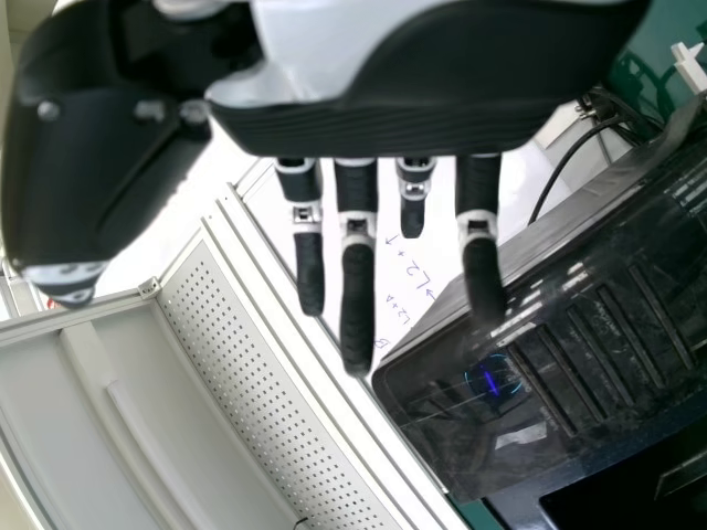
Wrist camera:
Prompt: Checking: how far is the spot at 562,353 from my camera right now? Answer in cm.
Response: about 8.7 centimetres

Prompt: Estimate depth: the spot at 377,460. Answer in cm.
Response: about 26.4 centimetres

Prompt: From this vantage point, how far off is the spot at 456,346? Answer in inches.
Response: about 3.9 inches

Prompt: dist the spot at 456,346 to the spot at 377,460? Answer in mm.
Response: about 204 millimetres

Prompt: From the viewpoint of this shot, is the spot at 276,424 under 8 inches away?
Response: no

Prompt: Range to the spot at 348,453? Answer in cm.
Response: about 26.9 centimetres

